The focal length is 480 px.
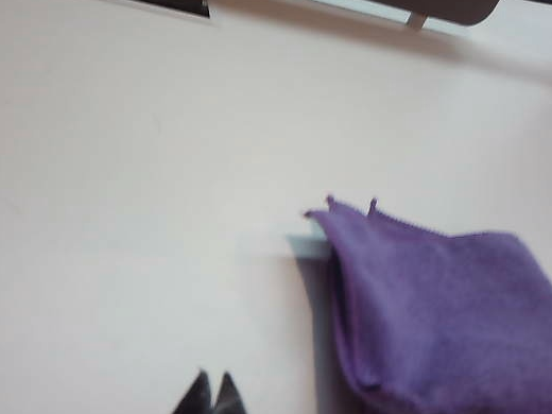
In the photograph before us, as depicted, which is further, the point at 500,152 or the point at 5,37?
the point at 500,152

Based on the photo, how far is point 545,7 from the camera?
3.661ft

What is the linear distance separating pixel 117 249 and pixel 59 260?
29mm

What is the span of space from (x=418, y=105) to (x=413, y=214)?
0.630 ft

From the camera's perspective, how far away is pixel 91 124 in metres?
0.325

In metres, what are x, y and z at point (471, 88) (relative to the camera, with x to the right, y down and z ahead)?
(0.238, -0.145, 0.596)

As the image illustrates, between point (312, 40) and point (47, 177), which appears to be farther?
point (312, 40)

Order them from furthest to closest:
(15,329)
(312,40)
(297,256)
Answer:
1. (312,40)
2. (297,256)
3. (15,329)

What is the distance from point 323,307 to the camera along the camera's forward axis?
0.271 meters

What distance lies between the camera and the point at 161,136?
1.116 ft

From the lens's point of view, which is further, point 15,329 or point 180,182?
point 180,182

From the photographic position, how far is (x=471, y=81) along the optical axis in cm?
61.5

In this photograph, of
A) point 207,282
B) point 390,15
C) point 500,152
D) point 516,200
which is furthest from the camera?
point 390,15

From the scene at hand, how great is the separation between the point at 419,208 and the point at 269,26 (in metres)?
0.299

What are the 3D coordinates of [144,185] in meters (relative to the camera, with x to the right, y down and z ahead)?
(-0.082, -0.014, 0.298)

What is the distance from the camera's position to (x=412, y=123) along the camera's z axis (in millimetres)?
477

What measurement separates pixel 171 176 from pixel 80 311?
11.4 centimetres

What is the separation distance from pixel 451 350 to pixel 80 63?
0.332m

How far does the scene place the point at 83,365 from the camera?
206 mm

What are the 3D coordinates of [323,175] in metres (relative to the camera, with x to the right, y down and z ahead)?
(0.036, -0.024, 0.365)

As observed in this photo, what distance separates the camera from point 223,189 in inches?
12.53

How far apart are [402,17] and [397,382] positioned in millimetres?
637

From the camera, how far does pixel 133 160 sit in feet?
1.022
